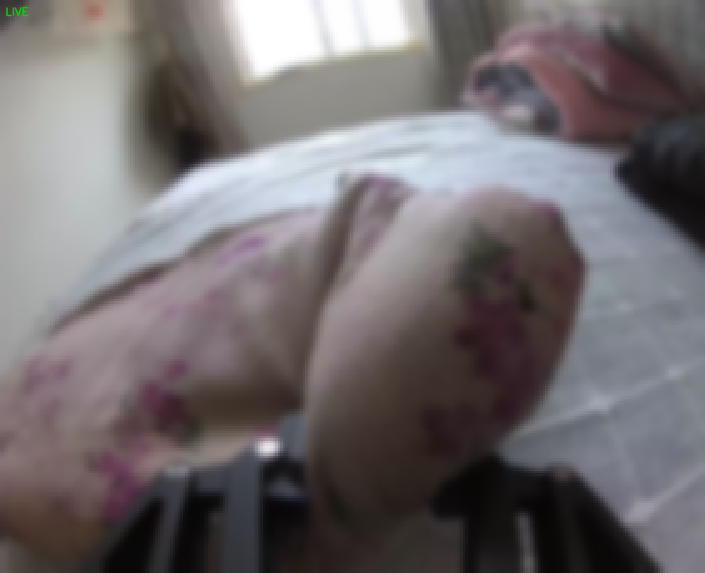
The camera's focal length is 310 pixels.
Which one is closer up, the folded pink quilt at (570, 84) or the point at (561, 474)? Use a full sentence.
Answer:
Comparing the folded pink quilt at (570, 84) and the point at (561, 474), the smaller distance from the camera belongs to the point at (561, 474).
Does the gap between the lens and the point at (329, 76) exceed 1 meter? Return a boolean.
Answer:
true
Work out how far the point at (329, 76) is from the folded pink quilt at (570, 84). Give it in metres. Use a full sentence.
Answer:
The direct distance between the point at (329, 76) and the folded pink quilt at (570, 84) works out to 2.023 meters.
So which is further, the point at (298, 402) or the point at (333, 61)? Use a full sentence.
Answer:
Between the point at (298, 402) and the point at (333, 61), the one lying at greater depth is the point at (333, 61).
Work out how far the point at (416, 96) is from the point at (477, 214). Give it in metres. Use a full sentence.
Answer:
From the point at (416, 96) to the point at (477, 214) it is 2.579 meters.
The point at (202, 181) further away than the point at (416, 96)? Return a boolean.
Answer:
false
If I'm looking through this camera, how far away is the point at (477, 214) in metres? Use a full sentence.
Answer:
Measured from the camera, the point at (477, 214) is 0.071 meters away.
